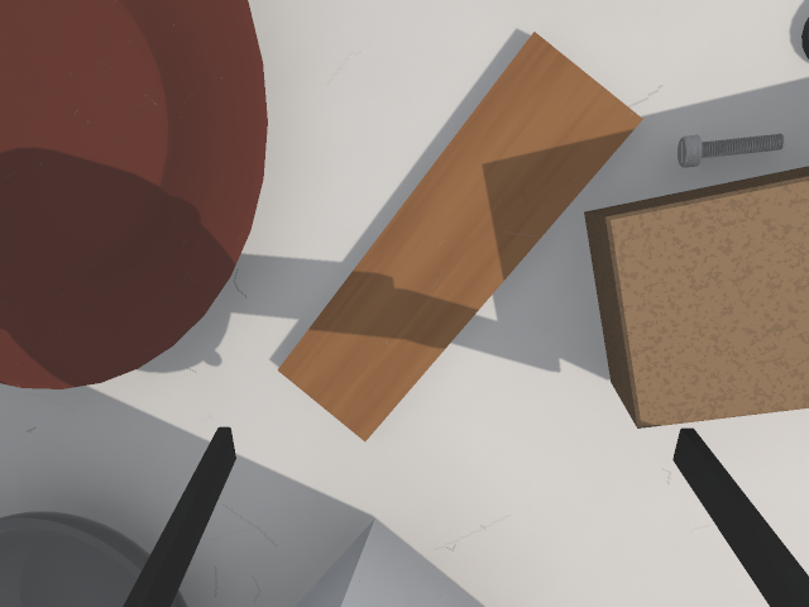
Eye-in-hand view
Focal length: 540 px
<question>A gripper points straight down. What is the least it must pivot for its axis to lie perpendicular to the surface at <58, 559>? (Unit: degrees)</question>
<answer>approximately 0 degrees</answer>
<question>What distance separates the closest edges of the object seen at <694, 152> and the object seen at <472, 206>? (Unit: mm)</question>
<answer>approximately 11 millimetres</answer>
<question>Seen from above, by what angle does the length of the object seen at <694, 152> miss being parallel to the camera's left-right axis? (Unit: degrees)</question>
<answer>approximately 6 degrees</answer>
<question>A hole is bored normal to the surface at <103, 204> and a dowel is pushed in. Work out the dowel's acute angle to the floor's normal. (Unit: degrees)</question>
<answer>approximately 0 degrees</answer>
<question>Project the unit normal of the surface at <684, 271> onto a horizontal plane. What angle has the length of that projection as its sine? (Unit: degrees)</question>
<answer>approximately 0 degrees</answer>
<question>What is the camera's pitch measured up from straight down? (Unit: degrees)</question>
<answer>approximately 15 degrees</answer>
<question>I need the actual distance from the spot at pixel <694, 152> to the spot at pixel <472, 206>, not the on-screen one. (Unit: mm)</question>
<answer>approximately 55 millimetres</answer>
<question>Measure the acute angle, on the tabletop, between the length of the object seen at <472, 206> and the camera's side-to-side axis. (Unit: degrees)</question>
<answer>approximately 52 degrees</answer>
